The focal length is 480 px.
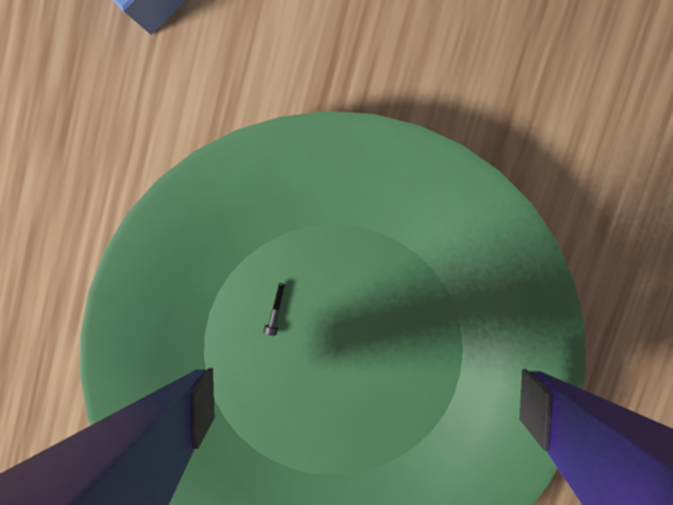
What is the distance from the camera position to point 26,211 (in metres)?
0.192

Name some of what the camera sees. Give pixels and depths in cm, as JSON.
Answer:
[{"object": "plate", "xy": [358, 321], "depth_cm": 19.4}, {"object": "bolt", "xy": [274, 312], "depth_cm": 18.9}]

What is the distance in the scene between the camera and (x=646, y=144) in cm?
19.0

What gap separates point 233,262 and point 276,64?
78 mm

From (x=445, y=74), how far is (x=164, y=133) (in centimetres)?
11.1

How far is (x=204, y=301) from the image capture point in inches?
7.53

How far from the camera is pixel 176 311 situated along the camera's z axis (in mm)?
188

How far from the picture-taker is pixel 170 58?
0.185 m

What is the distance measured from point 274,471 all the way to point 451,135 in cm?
15.4

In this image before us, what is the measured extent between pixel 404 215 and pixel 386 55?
0.203 ft

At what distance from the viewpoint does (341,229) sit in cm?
19.0

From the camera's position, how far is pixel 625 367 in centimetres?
20.1

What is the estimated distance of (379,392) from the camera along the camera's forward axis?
0.198 meters

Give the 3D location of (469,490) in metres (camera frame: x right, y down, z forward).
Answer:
(0.053, 0.094, 0.191)

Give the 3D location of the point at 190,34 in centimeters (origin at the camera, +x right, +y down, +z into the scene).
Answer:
(-5.6, -8.3, 18.4)

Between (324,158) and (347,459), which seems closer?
(324,158)

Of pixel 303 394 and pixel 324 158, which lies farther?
pixel 303 394
